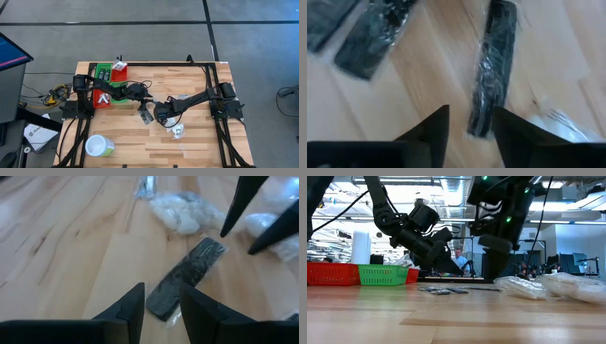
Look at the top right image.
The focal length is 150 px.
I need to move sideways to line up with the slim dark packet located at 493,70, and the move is 2.0 centimetres right.
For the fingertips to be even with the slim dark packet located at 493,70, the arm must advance 2.8 centimetres.
